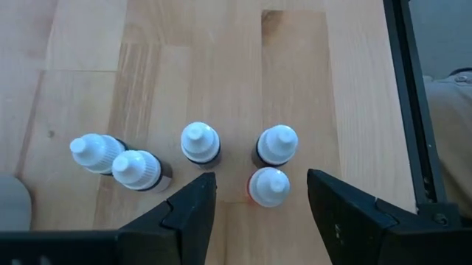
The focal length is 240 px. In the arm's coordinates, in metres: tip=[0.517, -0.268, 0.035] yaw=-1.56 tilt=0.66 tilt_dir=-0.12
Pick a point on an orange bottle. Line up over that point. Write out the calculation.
Orange bottle: at (268, 186)
Spot straight below the gripper: (260, 177)
Offset right in the image ~ 0.001 m
Offset up in the image ~ -0.006 m
Image right, in the arm's axes = (cos(yaw), sin(yaw)) = (cos(-1.56), sin(-1.56)) = (0.011, -1.000)
Image up, in the arm's axes = (-sin(yaw), cos(yaw)) = (1.000, 0.011)
Move = offset right * image right + offset up * image up = 0.001 * (0.011, -1.000) + (-0.006) * (1.000, 0.011) = (-0.006, -0.001) m
Target = tip + move = (0.517, -0.268) + (-0.006, -0.001) = (0.511, -0.269) m
Length of the move = sqrt((-0.006)**2 + (-0.001)**2) = 0.006 m
Lined up to begin with (within 0.02 m)? 0.006 < 0.02, so yes
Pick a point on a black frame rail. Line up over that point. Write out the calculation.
Black frame rail: at (409, 110)
Spot straight below the gripper: (260, 177)
Offset right in the image ~ 0.105 m
Offset up in the image ~ 0.046 m
Image right, in the arm's axes = (cos(yaw), sin(yaw)) = (cos(-1.56), sin(-1.56)) = (0.011, -1.000)
Image up, in the arm's axes = (-sin(yaw), cos(yaw)) = (1.000, 0.011)
Move = offset right * image right + offset up * image up = 0.105 * (0.011, -1.000) + 0.046 * (1.000, 0.011) = (0.047, -0.104) m
Target = tip + move = (0.517, -0.268) + (0.047, -0.104) = (0.564, -0.372) m
Length of the move = sqrt(0.047**2 + (-0.104)**2) = 0.114 m
Lined up to begin with (within 0.02 m)? 0.114 >= 0.02, so no
